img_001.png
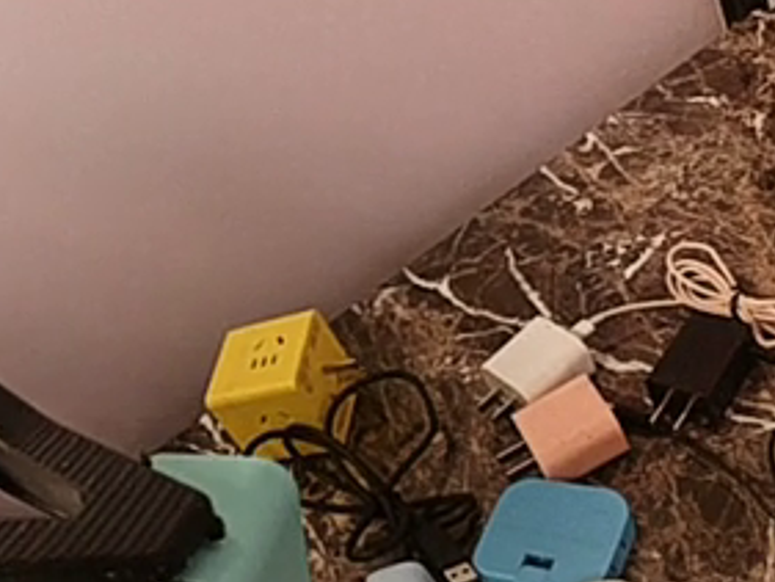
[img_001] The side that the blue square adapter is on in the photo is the right.
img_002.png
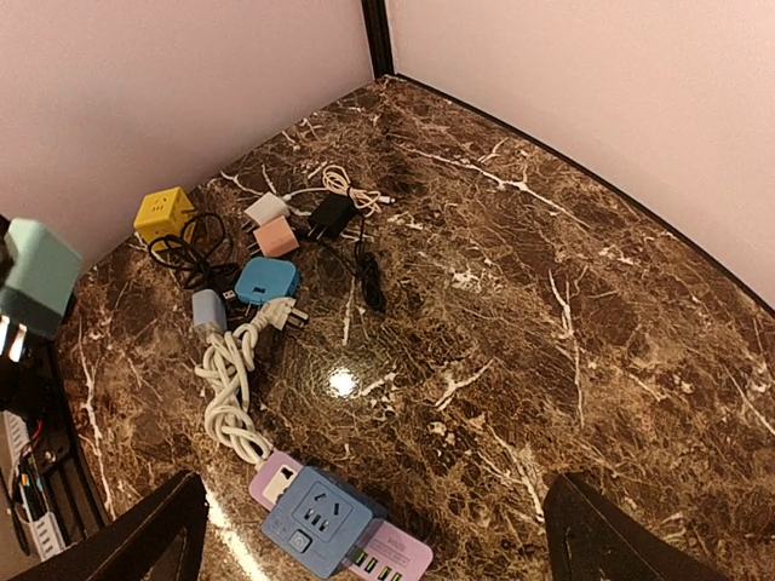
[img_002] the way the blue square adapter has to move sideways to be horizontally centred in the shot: right.
